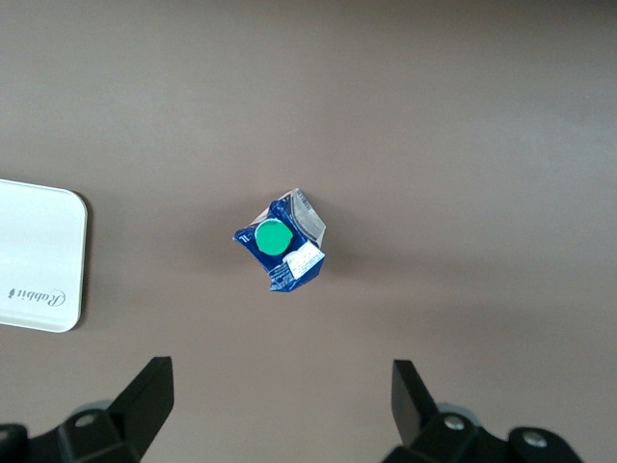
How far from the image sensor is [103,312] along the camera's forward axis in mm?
573

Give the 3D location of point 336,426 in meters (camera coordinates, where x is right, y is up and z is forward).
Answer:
(0.041, -0.310, 0.593)

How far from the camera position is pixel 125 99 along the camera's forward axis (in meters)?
0.518

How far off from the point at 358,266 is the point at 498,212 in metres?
0.215

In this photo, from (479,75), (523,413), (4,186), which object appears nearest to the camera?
(479,75)

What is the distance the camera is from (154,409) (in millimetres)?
133

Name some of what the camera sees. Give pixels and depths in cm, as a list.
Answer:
- milk (281,244): 35.3 cm

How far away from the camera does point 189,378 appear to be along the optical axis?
0.587 m

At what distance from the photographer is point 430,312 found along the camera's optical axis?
55.8cm

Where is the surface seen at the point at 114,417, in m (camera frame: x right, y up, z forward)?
(-0.060, -0.056, 0.113)

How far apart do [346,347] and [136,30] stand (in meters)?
0.542

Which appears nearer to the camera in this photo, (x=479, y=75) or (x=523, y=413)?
(x=479, y=75)

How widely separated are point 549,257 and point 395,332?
248 millimetres

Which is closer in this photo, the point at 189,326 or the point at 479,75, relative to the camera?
the point at 479,75

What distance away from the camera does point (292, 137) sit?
20.52 inches

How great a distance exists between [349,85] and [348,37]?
6.2 cm

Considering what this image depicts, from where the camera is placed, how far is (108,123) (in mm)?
524

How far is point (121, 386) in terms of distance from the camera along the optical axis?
1.945 feet
